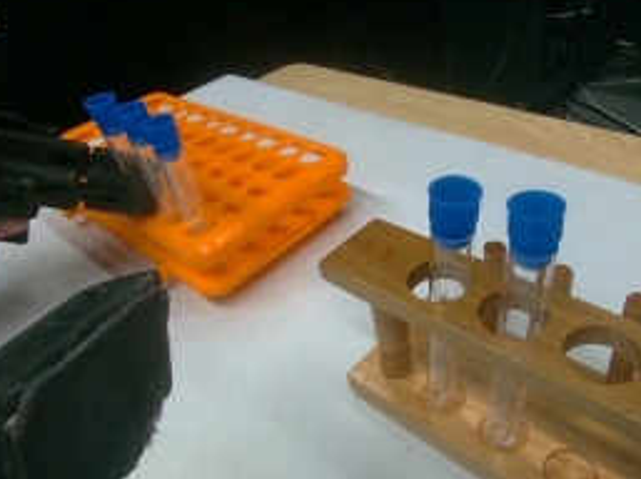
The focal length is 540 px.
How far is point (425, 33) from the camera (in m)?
1.576
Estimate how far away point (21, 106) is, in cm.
97.9
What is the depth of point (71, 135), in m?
0.438
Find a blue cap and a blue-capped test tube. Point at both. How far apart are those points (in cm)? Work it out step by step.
Blue cap: pixel (455, 193), depth ≈ 16.7 cm
Blue-capped test tube: pixel (537, 205), depth ≈ 15.3 cm
Difference in the image plane ≈ 2.2 cm
Depth difference = 16.7 - 15.3 = 1.4 cm
Straight-line distance = √(difference in the image plane² + depth difference²) = √(2.2² + 1.4²) = 2.6 cm
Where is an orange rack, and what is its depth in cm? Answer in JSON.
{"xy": [273, 188], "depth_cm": 33.2}
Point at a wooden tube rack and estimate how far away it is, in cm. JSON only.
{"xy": [624, 470], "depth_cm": 20.3}
